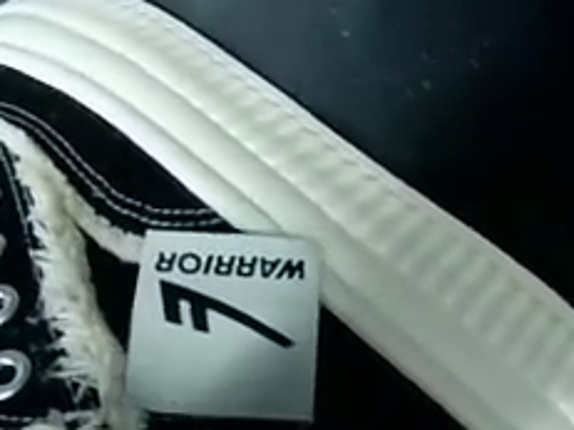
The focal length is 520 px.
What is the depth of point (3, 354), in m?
0.095
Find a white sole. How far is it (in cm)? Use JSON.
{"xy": [421, 287], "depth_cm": 10.1}
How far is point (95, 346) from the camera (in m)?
0.096
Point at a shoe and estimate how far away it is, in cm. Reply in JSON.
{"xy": [108, 128], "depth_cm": 12.1}
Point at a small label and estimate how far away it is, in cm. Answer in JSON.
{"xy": [222, 344], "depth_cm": 9.5}
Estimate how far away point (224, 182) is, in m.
0.111
